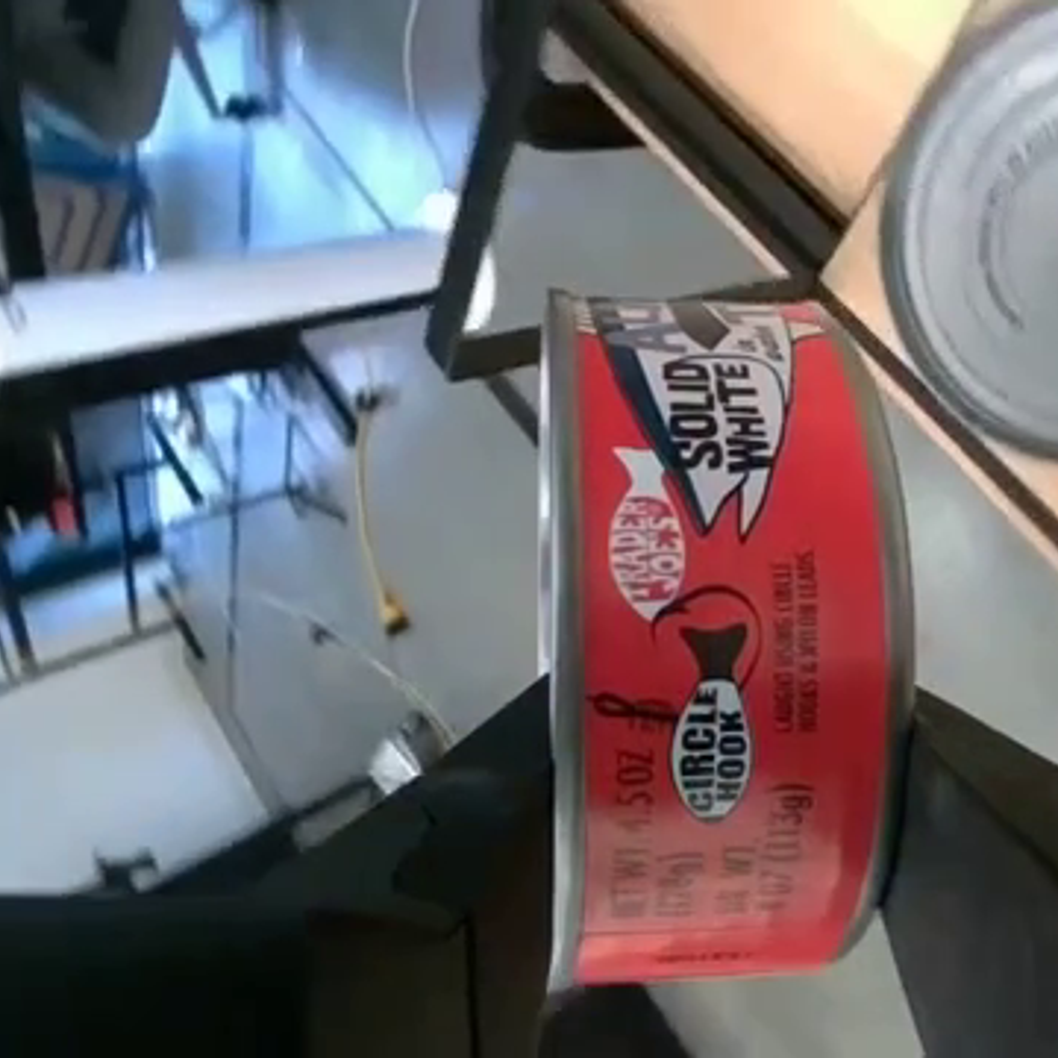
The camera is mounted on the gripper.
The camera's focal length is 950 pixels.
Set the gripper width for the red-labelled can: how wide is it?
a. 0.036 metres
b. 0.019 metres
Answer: a
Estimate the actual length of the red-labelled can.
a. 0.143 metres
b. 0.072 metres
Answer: b
